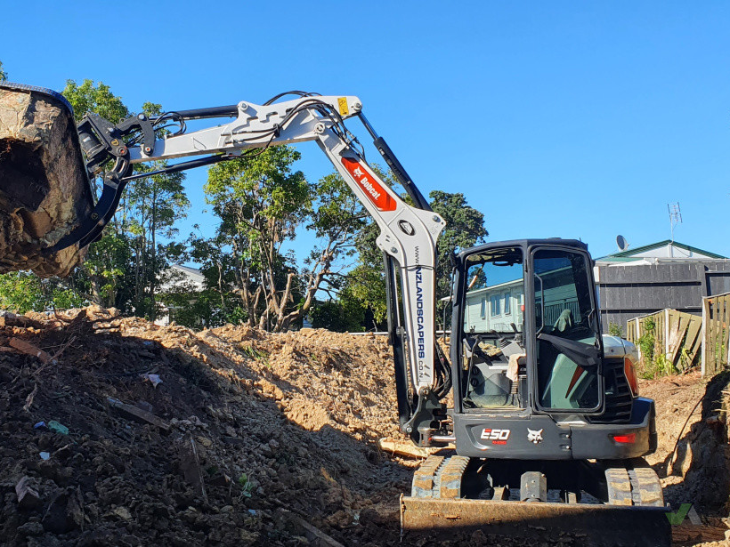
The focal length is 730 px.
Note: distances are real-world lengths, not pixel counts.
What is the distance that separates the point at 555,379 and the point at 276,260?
15.7 metres

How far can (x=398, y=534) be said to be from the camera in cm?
627

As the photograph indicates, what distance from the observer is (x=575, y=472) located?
6735mm

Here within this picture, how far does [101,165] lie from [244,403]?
4555mm

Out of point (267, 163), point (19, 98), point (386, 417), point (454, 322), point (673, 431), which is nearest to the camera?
point (19, 98)

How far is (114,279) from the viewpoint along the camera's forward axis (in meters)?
19.8

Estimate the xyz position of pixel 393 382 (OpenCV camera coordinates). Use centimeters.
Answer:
(59, 235, 1575)

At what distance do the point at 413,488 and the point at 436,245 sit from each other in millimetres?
2056

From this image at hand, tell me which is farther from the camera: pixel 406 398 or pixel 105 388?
pixel 105 388

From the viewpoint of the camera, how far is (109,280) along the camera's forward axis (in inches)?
807

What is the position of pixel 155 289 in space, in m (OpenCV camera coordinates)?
(-6.69, 0.51, 22.79)

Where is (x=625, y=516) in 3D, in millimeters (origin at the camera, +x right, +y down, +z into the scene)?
(1872, 1757, 5433)

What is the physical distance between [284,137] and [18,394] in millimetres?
3443

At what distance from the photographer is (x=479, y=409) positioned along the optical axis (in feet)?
20.0

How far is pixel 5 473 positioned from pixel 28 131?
253cm

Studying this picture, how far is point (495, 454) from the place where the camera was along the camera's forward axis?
5938 millimetres

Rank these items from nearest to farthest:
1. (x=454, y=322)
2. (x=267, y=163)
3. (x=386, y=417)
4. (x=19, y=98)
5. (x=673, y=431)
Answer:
(x=19, y=98), (x=454, y=322), (x=673, y=431), (x=386, y=417), (x=267, y=163)

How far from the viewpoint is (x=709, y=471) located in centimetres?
756

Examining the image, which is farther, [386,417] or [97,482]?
[386,417]

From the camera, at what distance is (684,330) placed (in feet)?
40.1

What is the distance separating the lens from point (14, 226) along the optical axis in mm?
5551

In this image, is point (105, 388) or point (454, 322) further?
point (105, 388)

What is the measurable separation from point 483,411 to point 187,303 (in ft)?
57.3
